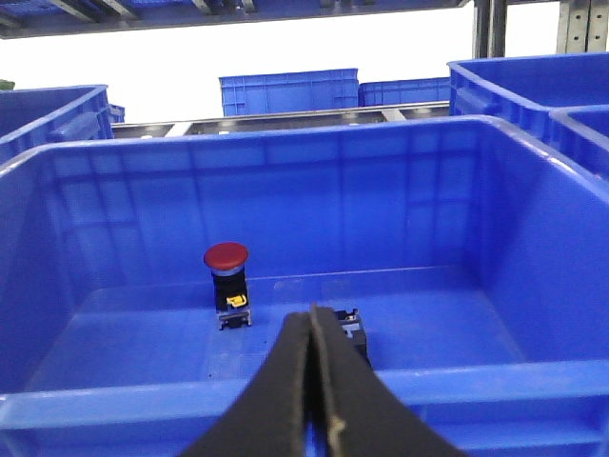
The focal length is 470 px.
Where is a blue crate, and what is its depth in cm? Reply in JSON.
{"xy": [328, 89], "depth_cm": 144.3}
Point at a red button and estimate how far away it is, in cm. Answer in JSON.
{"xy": [225, 256], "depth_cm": 40.6}
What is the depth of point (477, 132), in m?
0.430
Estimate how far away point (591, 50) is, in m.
1.212
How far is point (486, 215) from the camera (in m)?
0.433
